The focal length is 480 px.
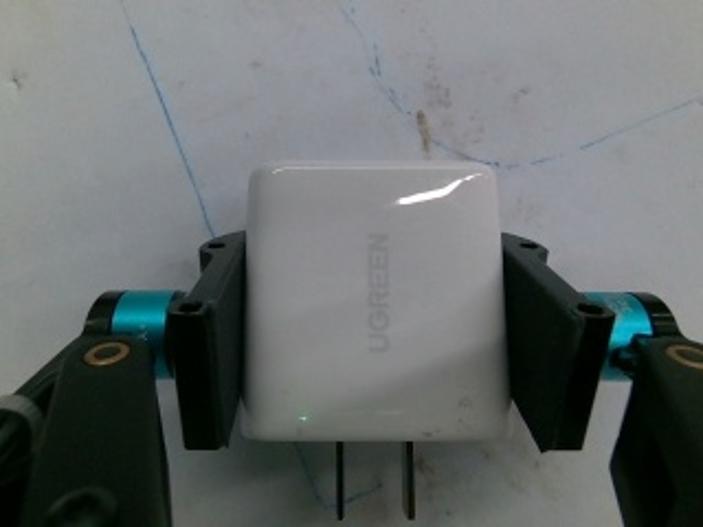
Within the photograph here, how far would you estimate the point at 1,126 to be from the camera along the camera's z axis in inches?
4.60

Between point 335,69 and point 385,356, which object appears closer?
point 385,356

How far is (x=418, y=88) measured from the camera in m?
0.12

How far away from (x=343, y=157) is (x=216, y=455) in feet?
0.25

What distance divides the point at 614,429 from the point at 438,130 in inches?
3.04

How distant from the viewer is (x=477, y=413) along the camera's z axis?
0.246 ft

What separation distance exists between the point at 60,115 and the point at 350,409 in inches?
4.17

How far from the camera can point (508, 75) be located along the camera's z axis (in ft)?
0.40

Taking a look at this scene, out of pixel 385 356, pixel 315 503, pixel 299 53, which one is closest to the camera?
pixel 385 356

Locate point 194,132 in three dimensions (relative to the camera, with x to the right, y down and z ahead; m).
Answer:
(-0.040, -0.033, 0.118)

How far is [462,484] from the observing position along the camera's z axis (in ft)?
0.34

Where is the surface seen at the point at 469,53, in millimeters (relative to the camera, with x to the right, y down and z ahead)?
(30, -54, 124)

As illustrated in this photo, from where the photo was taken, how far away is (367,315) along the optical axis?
0.241 feet

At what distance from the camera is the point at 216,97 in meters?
0.12

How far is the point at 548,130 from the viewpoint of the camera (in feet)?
0.40

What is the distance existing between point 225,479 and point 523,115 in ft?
0.37

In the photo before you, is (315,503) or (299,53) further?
(299,53)

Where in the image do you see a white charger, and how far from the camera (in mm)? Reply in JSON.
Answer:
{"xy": [372, 315], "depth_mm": 73}
